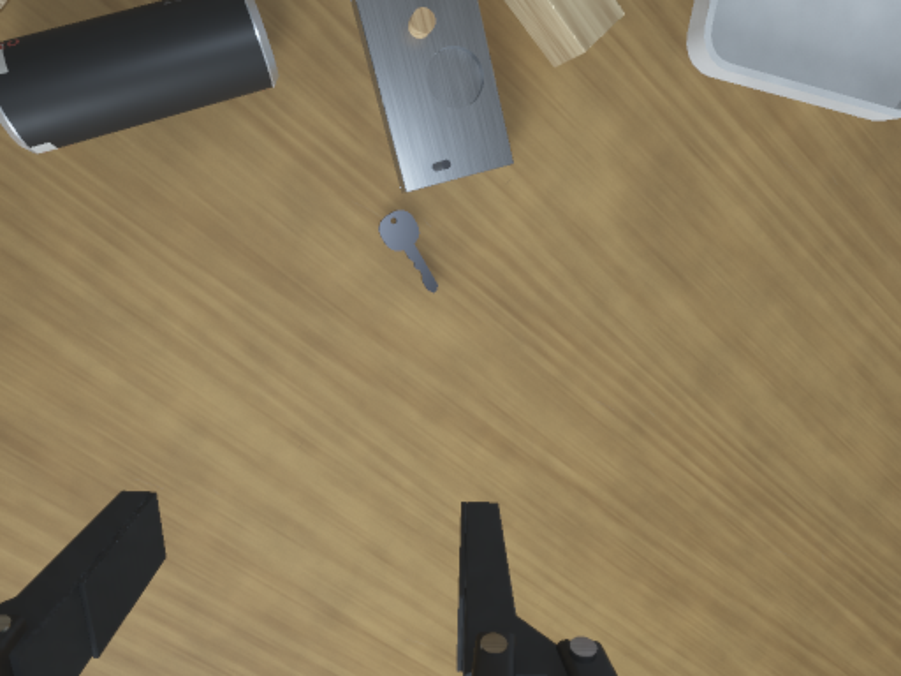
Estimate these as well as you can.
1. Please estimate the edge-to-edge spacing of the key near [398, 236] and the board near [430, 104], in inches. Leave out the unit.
0.4
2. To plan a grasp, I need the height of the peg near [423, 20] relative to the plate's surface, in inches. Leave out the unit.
0.5
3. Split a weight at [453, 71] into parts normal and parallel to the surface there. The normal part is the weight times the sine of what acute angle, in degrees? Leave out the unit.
90
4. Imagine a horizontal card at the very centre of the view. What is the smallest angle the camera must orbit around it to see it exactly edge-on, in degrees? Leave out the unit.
72
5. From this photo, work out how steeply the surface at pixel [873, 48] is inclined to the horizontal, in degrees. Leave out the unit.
0
